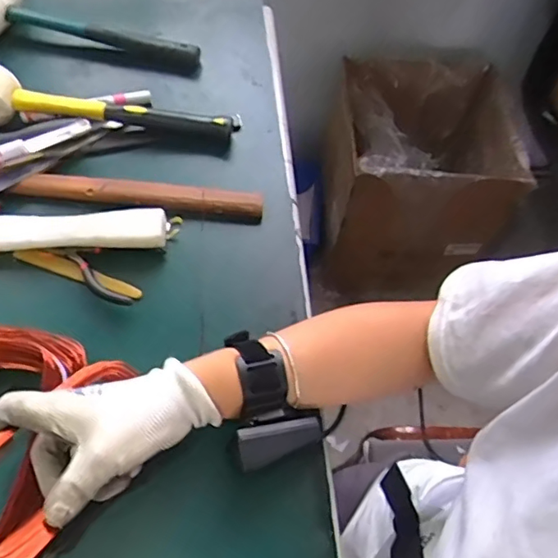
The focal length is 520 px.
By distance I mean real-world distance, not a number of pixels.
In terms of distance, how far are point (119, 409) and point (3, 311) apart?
19.6 centimetres

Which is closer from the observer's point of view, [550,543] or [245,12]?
[550,543]

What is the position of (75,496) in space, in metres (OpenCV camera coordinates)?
(-0.134, 0.144, 0.346)

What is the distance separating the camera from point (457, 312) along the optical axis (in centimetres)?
40.0

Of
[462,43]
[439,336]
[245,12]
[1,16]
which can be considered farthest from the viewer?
[462,43]

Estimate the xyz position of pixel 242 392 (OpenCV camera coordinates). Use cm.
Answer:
(-2.7, 8.4, 38.9)

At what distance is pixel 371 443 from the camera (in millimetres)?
719

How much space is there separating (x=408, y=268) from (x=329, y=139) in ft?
1.268

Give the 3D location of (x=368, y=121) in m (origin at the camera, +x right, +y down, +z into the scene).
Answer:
(0.204, -0.361, 1.198)

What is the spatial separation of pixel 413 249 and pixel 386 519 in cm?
83.6

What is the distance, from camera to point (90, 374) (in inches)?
16.51

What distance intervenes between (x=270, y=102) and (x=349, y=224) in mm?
602

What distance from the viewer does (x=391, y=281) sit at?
140.3cm

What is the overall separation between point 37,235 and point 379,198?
2.490ft

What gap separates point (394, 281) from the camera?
55.00 inches

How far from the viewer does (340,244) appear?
126.7 cm

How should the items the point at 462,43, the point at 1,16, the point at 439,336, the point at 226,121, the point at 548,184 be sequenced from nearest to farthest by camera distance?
the point at 439,336, the point at 226,121, the point at 1,16, the point at 548,184, the point at 462,43

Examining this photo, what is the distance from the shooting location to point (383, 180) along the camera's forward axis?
104.5 cm

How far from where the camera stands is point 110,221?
49.7cm

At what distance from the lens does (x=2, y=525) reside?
0.362 metres

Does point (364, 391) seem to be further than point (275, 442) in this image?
Yes

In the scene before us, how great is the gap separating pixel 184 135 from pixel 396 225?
2.298ft
